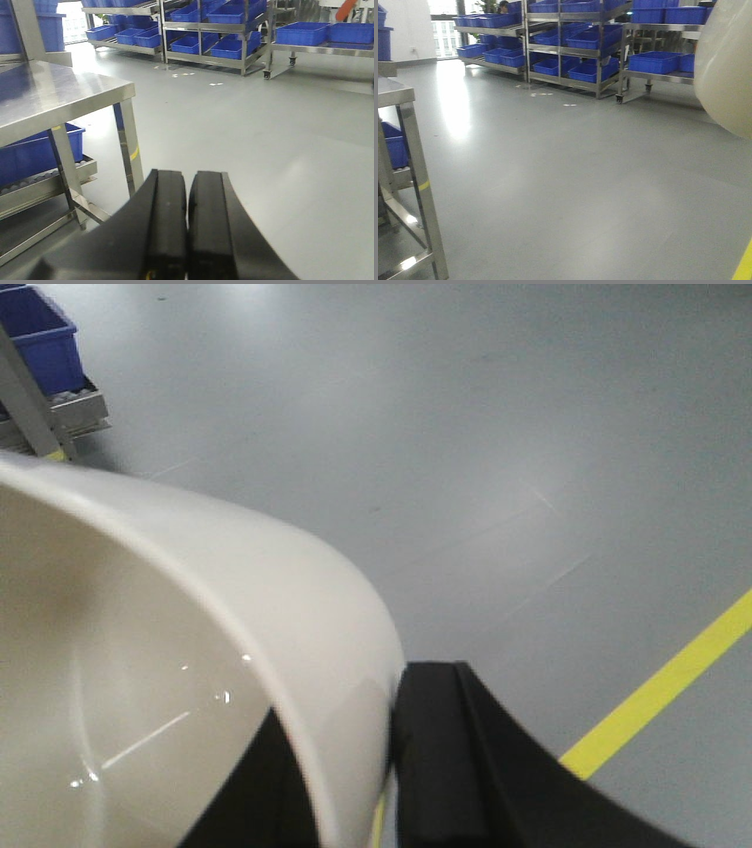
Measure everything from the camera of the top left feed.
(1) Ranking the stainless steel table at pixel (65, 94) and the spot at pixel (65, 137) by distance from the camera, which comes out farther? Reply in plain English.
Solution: Between the stainless steel table at pixel (65, 94) and the spot at pixel (65, 137), the object deeper in the scene is the spot at pixel (65, 137).
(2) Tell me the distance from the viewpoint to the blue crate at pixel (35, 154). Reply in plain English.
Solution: The z-distance from the camera to the blue crate at pixel (35, 154) is 1.284 m.
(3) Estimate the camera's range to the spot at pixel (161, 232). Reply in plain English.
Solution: Relative to the camera, the spot at pixel (161, 232) sits at a depth of 0.082 m.
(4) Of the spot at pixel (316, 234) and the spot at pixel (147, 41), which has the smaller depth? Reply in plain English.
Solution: Of the spot at pixel (316, 234) and the spot at pixel (147, 41), the camera is closer to the spot at pixel (316, 234).
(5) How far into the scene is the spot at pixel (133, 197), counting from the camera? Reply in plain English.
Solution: Measured from the camera, the spot at pixel (133, 197) is 0.097 m away.
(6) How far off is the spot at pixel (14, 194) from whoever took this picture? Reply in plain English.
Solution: Measured from the camera, the spot at pixel (14, 194) is 1.215 m away.
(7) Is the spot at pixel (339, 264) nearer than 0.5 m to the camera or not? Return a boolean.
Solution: false
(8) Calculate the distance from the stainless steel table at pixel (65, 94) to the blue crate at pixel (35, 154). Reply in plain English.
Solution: distance from the stainless steel table at pixel (65, 94) to the blue crate at pixel (35, 154) is roughly 0.722 m
